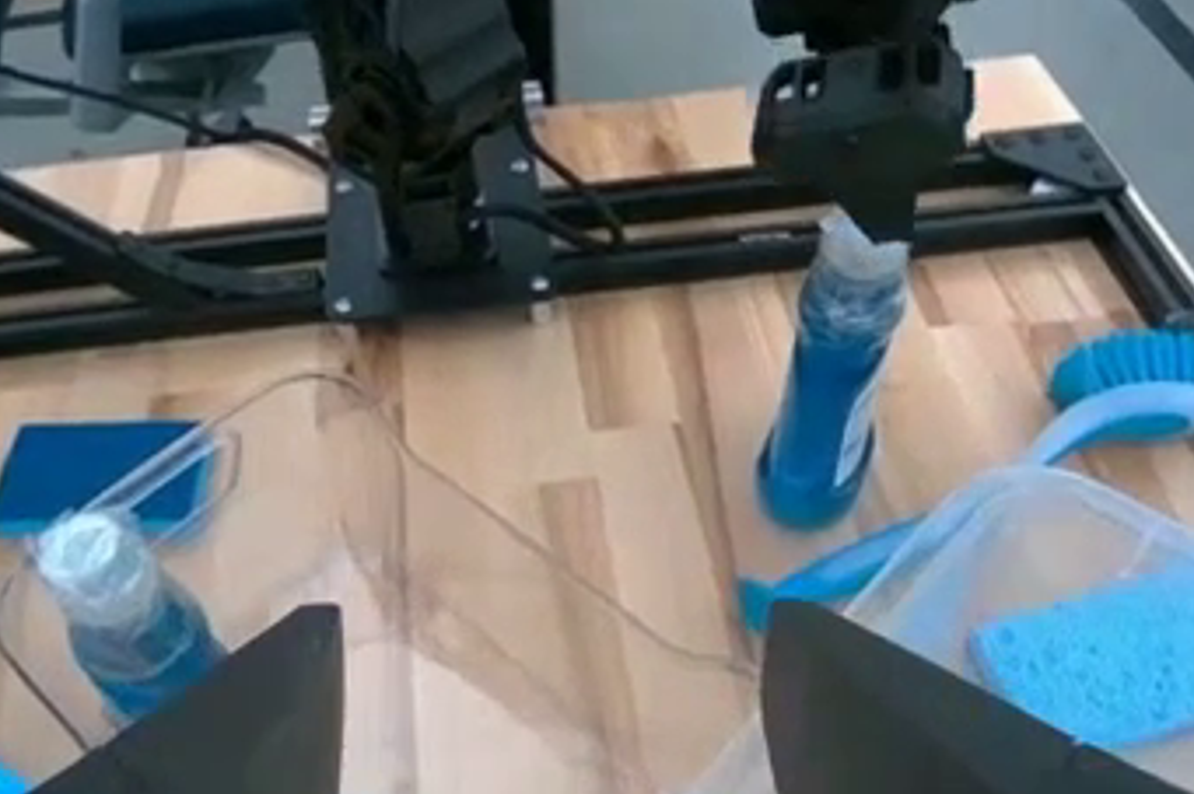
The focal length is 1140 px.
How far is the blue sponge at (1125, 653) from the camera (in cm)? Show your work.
Actual span ~ 6.4 cm
Endpoints: (1106, 590), (1152, 741)
Span in the image = sqrt((1152 - 1106)**2 + (741 - 590)**2) = 158 px
Distance = focal length * actual span / span in the image = 1140 * 6.4 / 158 = 46.2 cm
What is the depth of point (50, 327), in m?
0.65
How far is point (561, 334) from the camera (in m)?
0.62
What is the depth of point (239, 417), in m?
0.60
